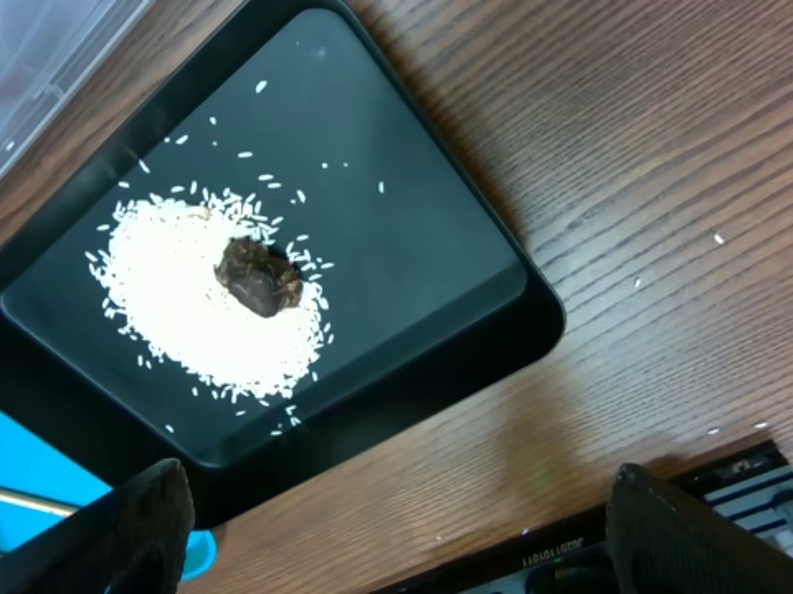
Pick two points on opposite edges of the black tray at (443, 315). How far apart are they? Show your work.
Physical span: about 20.0 cm
Opposite edges: (102, 146), (391, 434)
Span in the image = sqrt((391 - 102)^2 + (434 - 146)^2) = 408 px
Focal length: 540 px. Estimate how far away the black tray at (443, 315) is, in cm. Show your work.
Depth = focal length * physical span / span in the image = 540 * 20.0 / 408 = 26.5 cm
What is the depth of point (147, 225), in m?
0.265
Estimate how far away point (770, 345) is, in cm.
28.6
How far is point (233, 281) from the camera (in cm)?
25.8
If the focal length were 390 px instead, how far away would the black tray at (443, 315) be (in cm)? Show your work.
Depth = focal length * physical span / span in the image = 390 * 20.0 / 408 = 19.1 cm
